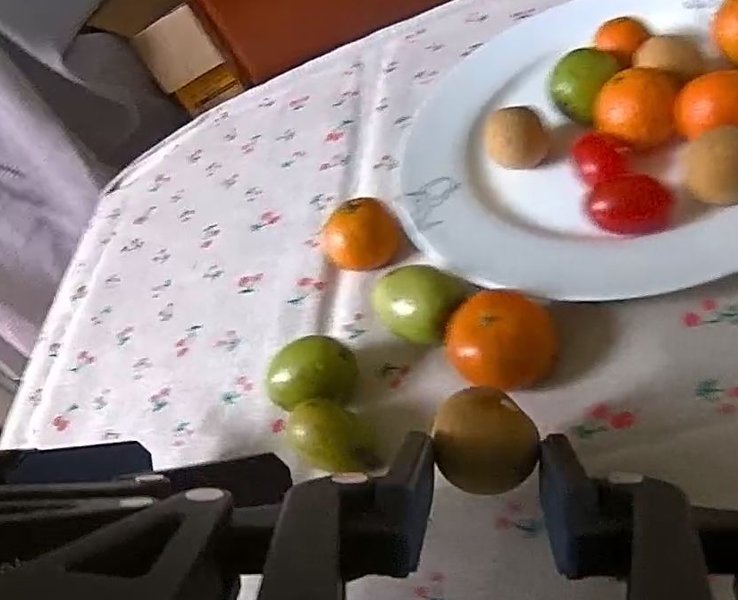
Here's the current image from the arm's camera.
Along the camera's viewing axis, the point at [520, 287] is 21.3 cm out.
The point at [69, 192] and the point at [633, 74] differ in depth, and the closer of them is the point at [633, 74].
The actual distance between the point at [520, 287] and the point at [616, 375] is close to 4.4 cm.
